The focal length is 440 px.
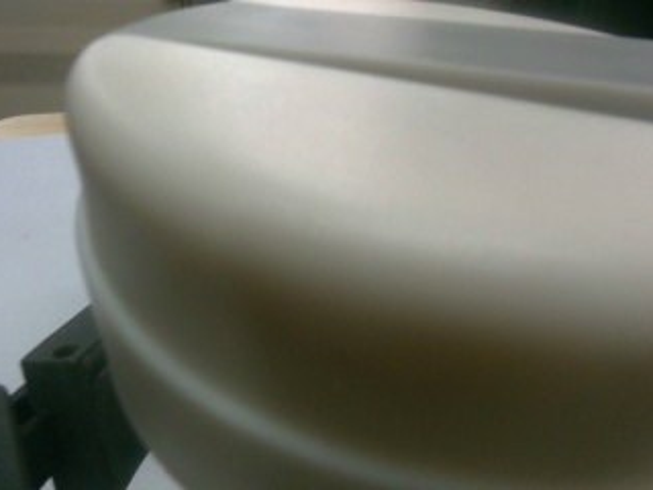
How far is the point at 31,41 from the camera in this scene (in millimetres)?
1120

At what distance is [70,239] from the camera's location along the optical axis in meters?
0.209

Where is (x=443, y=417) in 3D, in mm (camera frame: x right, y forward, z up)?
(13, 48, -19)

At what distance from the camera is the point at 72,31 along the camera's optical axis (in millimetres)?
1141

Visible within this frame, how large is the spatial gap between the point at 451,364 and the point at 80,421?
39 mm

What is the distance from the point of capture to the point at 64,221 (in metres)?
0.220

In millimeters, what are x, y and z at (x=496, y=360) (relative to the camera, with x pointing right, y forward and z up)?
(19, 47, -13)

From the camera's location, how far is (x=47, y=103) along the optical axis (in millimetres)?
1213

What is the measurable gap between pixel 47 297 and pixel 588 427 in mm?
192

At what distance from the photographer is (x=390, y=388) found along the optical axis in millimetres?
49

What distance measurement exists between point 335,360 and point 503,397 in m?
0.019

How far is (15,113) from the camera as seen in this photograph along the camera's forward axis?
3.926 feet

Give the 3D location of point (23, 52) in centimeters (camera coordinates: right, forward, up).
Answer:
(-73.9, 112.7, 47.2)

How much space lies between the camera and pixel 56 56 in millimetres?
1156

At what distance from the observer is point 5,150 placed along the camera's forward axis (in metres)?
0.272
